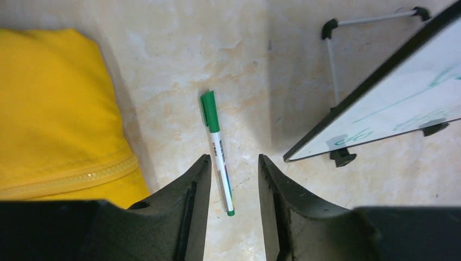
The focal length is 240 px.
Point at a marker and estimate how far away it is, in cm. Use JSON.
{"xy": [207, 98], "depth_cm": 23.4}
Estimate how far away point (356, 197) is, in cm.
33.4
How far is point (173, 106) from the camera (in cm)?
23.5
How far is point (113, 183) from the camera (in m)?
0.197
